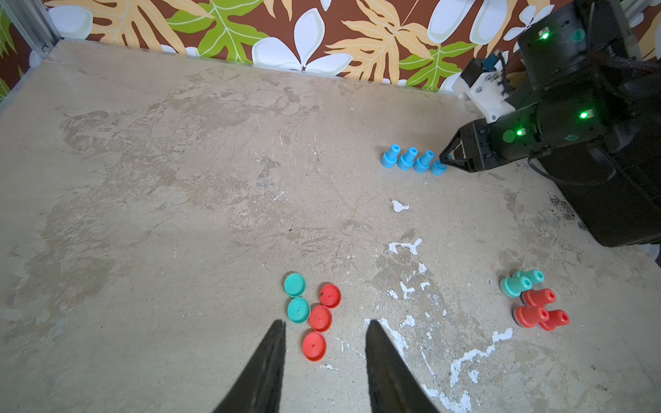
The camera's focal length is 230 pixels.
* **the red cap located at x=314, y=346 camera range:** 25.5 cm
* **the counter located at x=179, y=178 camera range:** 32.1 cm
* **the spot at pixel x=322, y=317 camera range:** 27.1 cm
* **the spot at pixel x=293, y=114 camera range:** 44.0 cm
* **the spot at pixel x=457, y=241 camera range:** 37.6 cm
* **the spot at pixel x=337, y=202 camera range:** 36.1 cm
